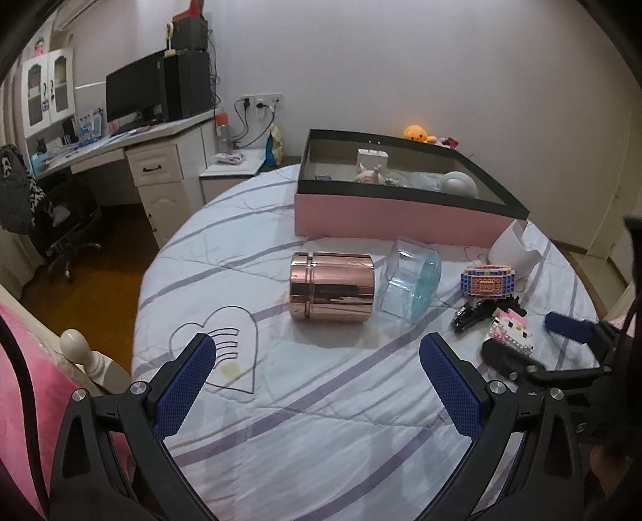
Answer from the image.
**Can the hand, opened 0.79 inches, get around the copper tin? Yes or no?**
No

**How far does the copper tin lie from the point of view of this shot? Give it in inches.**
It's about 5.5 inches away.

